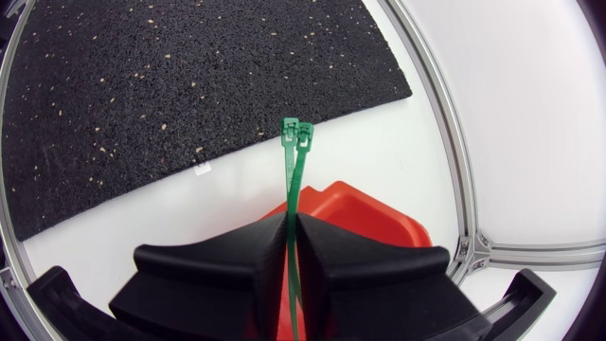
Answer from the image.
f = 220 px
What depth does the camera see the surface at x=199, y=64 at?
around 17.5 cm
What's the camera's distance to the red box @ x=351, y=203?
around 14.5 cm
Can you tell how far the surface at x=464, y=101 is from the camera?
around 31.0 cm
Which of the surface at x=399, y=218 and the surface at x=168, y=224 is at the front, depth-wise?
the surface at x=399, y=218
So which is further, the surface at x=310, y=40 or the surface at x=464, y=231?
the surface at x=464, y=231
